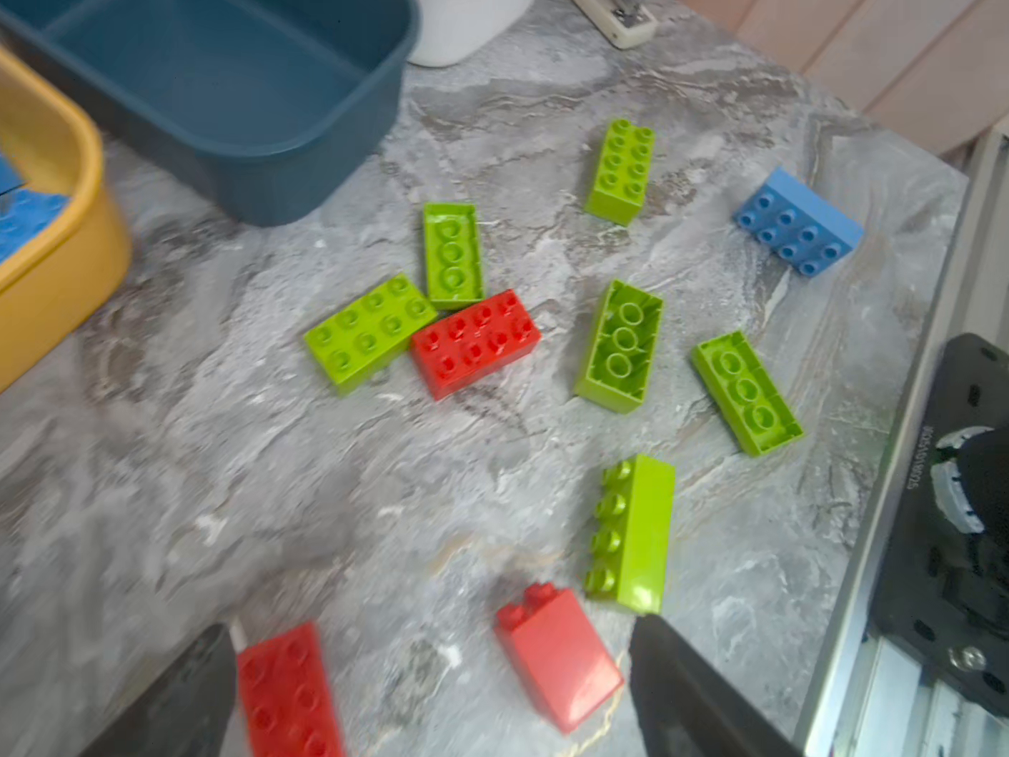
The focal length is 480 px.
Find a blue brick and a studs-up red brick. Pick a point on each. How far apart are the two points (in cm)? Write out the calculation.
Blue brick: pixel (787, 216), depth: about 30.4 cm
Studs-up red brick: pixel (568, 671), depth: about 19.0 cm
Gap across the image: about 26.5 cm
Depth gap = 30.4 - 19.0 = 11.4 cm
Total distance = sqrt(gap across the image^2 + depth gap^2) = sqrt(26.5^2 + 11.4^2) = 28.8 cm
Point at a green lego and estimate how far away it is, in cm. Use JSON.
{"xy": [729, 367], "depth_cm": 27.9}
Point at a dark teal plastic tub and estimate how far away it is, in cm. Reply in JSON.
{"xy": [229, 43], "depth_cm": 33.2}
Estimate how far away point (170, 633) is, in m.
0.207
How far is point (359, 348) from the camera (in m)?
0.244
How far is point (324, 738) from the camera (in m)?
0.182
